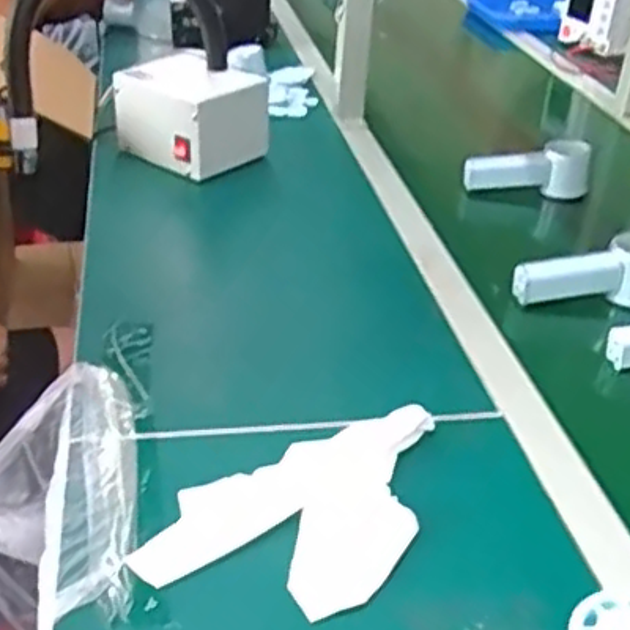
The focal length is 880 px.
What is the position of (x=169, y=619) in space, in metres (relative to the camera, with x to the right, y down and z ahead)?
(-0.090, 0.188, 0.536)

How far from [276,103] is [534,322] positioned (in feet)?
1.968

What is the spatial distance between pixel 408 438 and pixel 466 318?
0.692 feet

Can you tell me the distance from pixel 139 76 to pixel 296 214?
300mm

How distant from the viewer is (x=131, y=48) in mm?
1797

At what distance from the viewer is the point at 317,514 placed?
24.09 inches

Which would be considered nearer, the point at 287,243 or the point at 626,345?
the point at 626,345

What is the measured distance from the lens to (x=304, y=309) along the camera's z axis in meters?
1.011

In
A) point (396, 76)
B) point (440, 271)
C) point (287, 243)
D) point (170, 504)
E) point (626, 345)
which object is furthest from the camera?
point (396, 76)

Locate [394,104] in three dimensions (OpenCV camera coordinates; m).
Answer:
(0.229, -0.609, 2.599)

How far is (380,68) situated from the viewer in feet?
8.268

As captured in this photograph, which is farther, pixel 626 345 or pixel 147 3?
pixel 147 3

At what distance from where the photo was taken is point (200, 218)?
104.4cm

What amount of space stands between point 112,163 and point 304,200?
0.259 meters

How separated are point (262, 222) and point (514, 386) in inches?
17.43

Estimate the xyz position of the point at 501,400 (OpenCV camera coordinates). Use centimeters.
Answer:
(15.6, 7.2, 74.7)

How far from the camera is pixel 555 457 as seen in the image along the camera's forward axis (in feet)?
2.248

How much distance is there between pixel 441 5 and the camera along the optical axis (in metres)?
2.433

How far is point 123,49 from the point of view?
1.812 metres

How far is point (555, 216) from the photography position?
3.742ft

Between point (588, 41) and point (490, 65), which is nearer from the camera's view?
point (588, 41)

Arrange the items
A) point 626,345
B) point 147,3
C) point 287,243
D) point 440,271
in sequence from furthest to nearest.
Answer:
point 147,3 → point 287,243 → point 440,271 → point 626,345

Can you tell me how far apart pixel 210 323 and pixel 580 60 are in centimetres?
106.9
